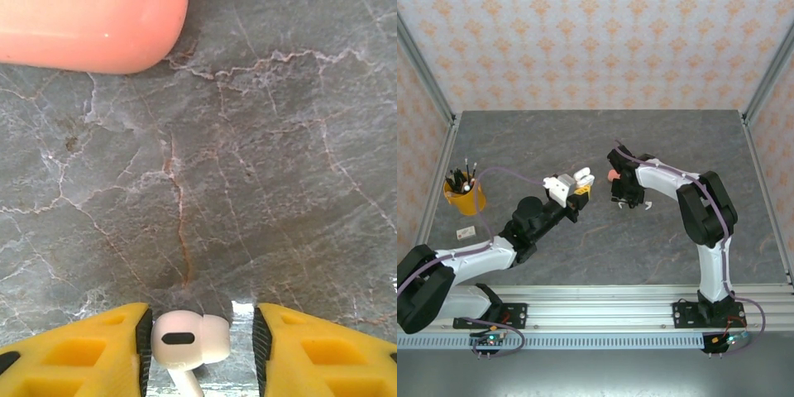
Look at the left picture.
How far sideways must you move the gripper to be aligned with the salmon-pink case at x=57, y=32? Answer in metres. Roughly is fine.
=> left 0.03
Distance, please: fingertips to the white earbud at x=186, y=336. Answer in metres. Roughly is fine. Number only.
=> 0.01
